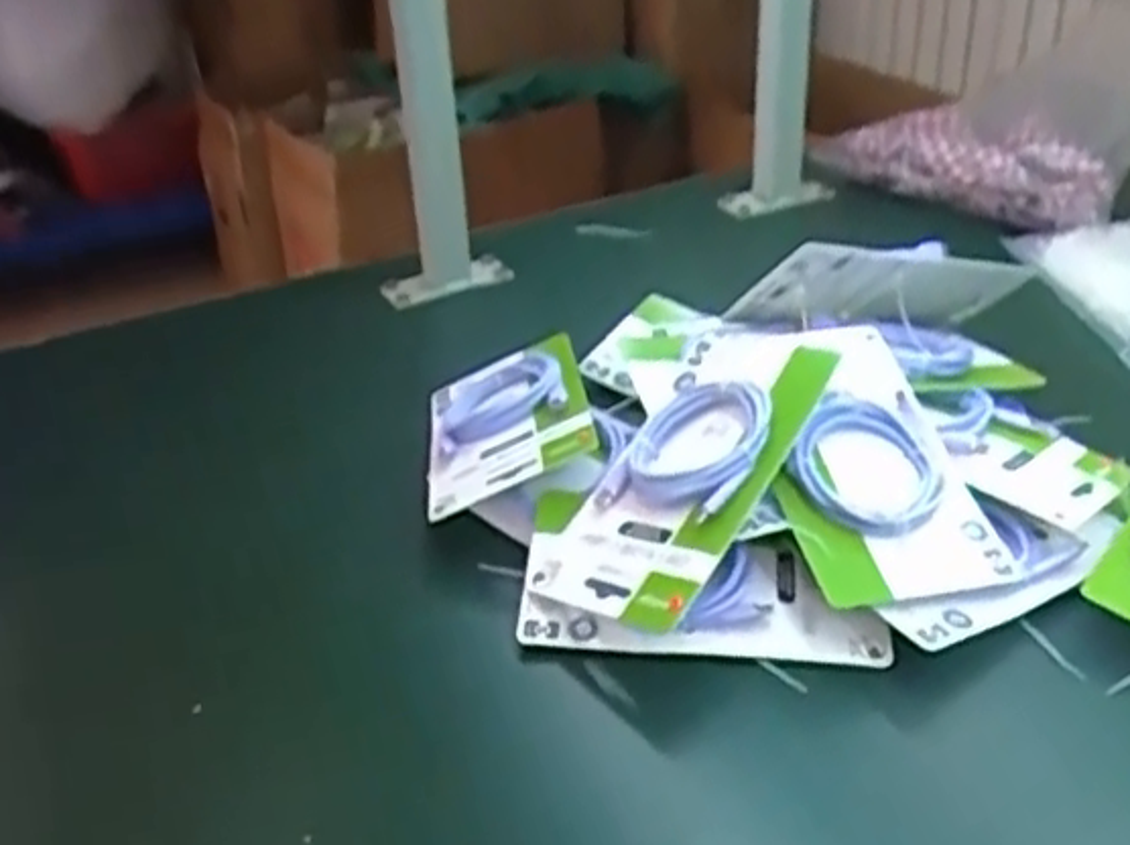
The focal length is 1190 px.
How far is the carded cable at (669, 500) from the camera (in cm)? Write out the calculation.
Opposite edges: (797, 347), (619, 622)
True span ≈ 16.7 cm
Apparent span = √((797 - 619)² + (622 - 347)²) = 328 px
Distance = focal length × true span / apparent span = 1190 × 16.7 / 328 = 60.6 cm
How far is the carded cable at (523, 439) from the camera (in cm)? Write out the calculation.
Opposite edges: (427, 481), (590, 404)
True span ≈ 10.8 cm
Apparent span = √((590 - 427)² + (481 - 404)²) = 180 px
Distance = focal length × true span / apparent span = 1190 × 10.8 / 180 = 71.4 cm
